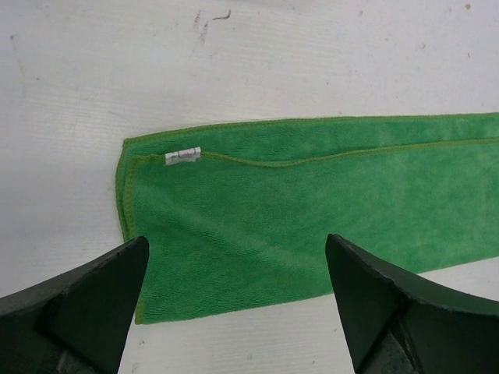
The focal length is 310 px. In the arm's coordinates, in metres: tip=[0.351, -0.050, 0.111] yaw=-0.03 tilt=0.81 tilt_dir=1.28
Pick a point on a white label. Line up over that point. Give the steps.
White label: at (189, 155)
Where the gripper would land: (209, 212)
Error right in the image ≈ -0.016 m
Error up in the image ≈ 0.045 m
Image right, in the arm's axes = (cos(yaw), sin(yaw)) = (cos(-0.03), sin(-0.03)) = (1.000, -0.030)
Image up, in the arm's axes = (-sin(yaw), cos(yaw)) = (0.030, 1.000)
Move = error right · image right + error up · image up = -0.016 · (1.000, -0.030) + 0.045 · (0.030, 1.000) = (-0.015, 0.045) m
Goal = tip + move = (0.351, -0.050) + (-0.015, 0.045) = (0.336, -0.005) m
Length of the move = √((-0.015)² + 0.045²) = 0.047 m
Lined up to begin with (within 0.02 m)? 0.047 ≥ 0.02, so no
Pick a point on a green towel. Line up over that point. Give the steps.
Green towel: at (236, 222)
Where the gripper would land: (209, 212)
Error right in the image ≈ 0.022 m
Error up in the image ≈ -0.008 m
Image right, in the arm's axes = (cos(yaw), sin(yaw)) = (cos(-0.03), sin(-0.03)) = (1.000, -0.030)
Image up, in the arm's axes = (-sin(yaw), cos(yaw)) = (0.030, 1.000)
Move = error right · image right + error up · image up = 0.022 · (1.000, -0.030) + (-0.008) · (0.030, 1.000) = (0.022, -0.009) m
Goal = tip + move = (0.351, -0.050) + (0.022, -0.009) = (0.373, -0.059) m
Length of the move = √(0.022² + (-0.009)²) = 0.024 m
Lined up to begin with (within 0.02 m)? 0.024 ≥ 0.02, so no
